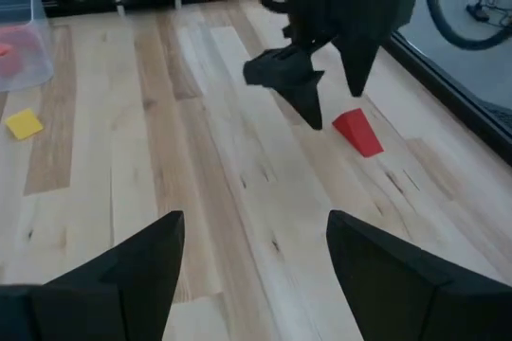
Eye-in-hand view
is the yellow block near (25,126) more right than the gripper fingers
Nope.
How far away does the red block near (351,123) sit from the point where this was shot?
36.9 cm.
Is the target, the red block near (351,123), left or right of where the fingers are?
Right.
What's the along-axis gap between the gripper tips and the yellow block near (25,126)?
27.2 cm.
